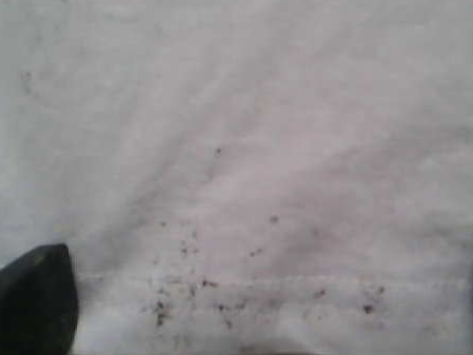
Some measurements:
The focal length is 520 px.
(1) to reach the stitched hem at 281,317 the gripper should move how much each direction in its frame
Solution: The move is 0.0 inches right, 0.3 inches down and 0.1 inches back.
